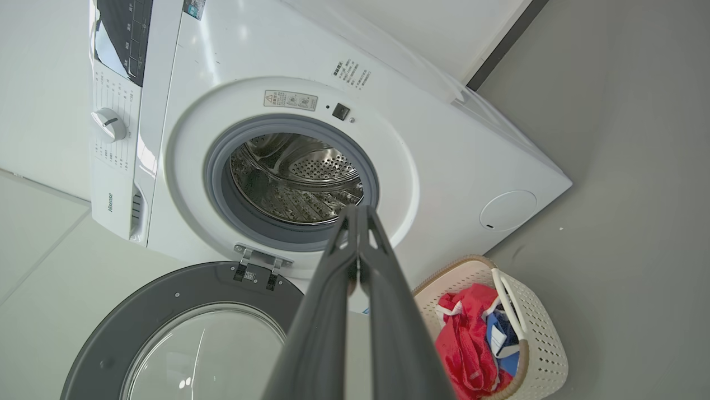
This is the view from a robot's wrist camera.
Query: camera to the door near (138, 312) distance pls
Tell me briefly.
Result: Roughly 49.5 cm from the viewpoint.
Query: camera to the machine near (445, 162) distance pls
Tell me briefly.
Result: Roughly 48.0 cm from the viewpoint.
Query: camera to the spot at (80, 378) distance pls
Tell me briefly.
Result: Roughly 41.9 cm from the viewpoint.
Query: camera to the spot at (234, 341) distance pls
Tell me briefly.
Result: Roughly 53.9 cm from the viewpoint.
Query: camera to the spot at (522, 239) distance pls
Tell me briefly.
Result: Roughly 61.1 cm from the viewpoint.
Query: camera to the spot at (236, 221) distance pls
Tell me briefly.
Result: Roughly 60.0 cm from the viewpoint.
Query: How far into the scene is the spot at (214, 207), counting from the camera? Tell me briefly.
Result: That's 57.2 cm.
Query: Camera-to-spot at (635, 272) range? Tell me briefly.
Result: Depth: 41.2 cm.
